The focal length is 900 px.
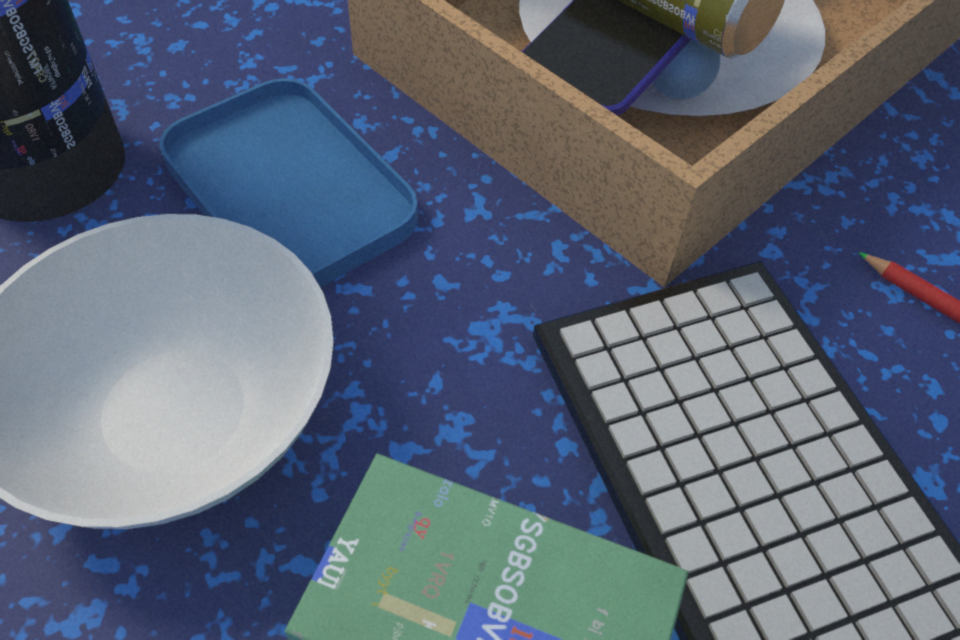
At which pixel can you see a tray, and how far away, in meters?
(292,176), 0.516 meters

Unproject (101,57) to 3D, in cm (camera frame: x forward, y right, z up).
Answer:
(57.7, -24.2, 16.8)

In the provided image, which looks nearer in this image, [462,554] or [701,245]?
[462,554]

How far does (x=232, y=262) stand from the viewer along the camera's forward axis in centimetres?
43.8

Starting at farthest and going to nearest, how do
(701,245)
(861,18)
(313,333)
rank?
(861,18), (701,245), (313,333)

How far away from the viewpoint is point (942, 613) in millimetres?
365

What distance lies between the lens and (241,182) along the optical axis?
20.17 inches

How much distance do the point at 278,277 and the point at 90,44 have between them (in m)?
0.271

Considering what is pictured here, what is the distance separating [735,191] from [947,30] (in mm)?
234

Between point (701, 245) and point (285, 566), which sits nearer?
point (285, 566)

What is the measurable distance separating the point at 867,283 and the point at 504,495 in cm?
23.5

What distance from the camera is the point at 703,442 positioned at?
0.411m

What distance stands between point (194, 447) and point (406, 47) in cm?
26.6

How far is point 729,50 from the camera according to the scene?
0.486 metres

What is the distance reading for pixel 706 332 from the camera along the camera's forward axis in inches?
17.47

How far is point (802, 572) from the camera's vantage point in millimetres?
374

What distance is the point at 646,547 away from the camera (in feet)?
1.253

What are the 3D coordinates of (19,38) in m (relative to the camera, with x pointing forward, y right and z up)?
(0.416, -0.212, 0.130)
